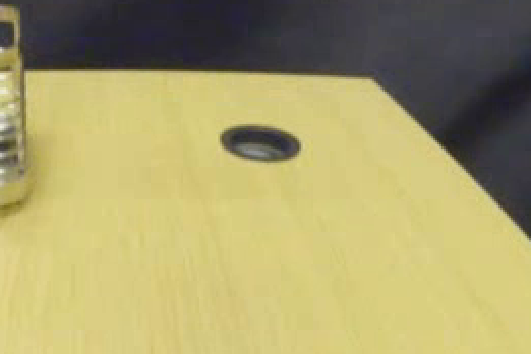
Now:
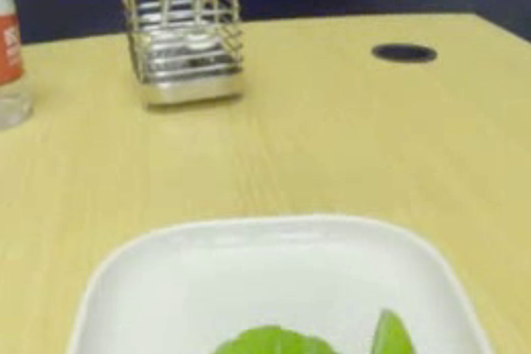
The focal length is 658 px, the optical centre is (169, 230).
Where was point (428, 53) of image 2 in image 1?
[287, 144]
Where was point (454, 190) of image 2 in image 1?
out of view
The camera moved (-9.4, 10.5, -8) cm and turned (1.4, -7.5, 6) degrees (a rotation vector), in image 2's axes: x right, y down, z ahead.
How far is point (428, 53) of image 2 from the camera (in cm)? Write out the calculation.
In image 1: (287, 144)
Lens distortion: too large to triangulate
Depth by eye ≈ 53.9 cm
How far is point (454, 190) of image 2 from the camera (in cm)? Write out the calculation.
In image 1: out of view, so can't triangulate
Depth by eye ≈ 33.1 cm
